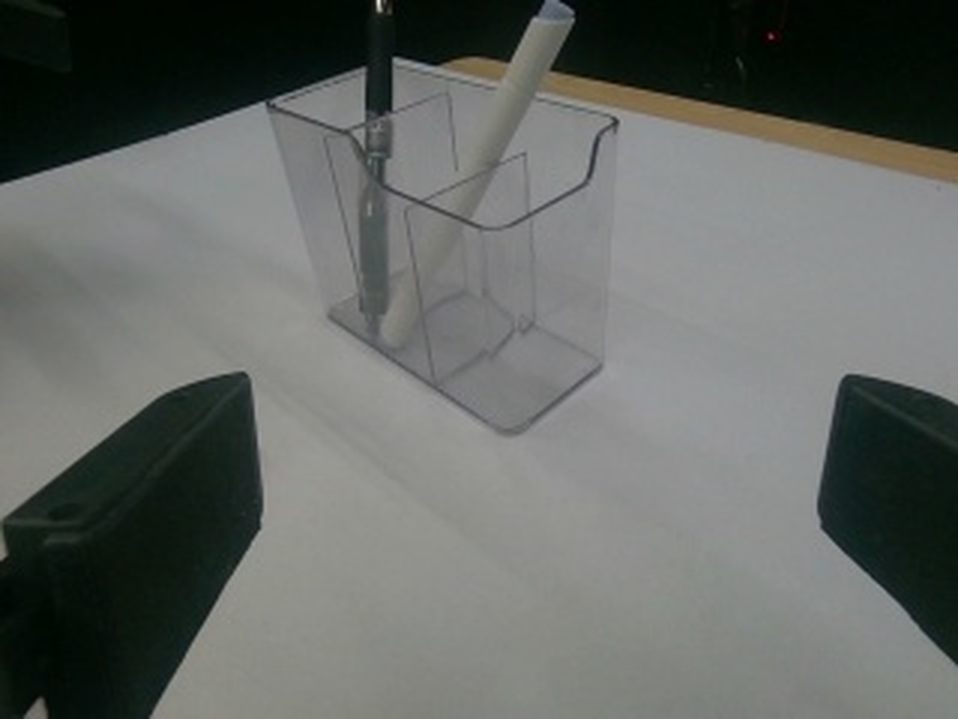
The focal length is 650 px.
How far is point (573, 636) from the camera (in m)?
0.18
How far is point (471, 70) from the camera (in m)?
0.68
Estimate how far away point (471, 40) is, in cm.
131.9
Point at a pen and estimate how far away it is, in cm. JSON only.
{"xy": [372, 211], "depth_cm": 23.1}
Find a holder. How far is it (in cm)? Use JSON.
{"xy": [504, 286], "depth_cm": 20.2}
